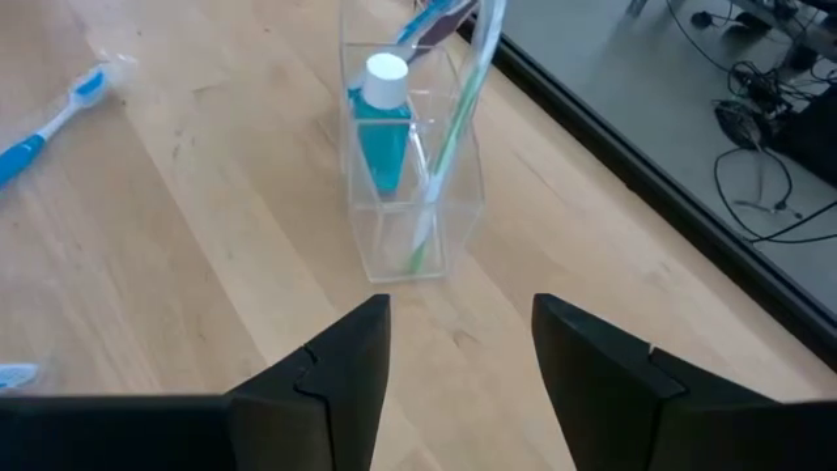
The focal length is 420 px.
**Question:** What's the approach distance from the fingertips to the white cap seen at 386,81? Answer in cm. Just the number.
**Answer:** 13.9

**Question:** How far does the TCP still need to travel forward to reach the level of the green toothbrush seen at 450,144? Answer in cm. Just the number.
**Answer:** 13.1

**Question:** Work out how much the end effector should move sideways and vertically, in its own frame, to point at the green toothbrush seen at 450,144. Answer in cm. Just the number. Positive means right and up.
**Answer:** [0.5, 2.3]

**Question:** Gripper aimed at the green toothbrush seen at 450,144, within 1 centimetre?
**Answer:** no

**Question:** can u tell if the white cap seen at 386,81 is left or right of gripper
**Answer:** left

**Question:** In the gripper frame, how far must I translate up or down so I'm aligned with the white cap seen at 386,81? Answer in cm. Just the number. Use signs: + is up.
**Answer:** 5.4

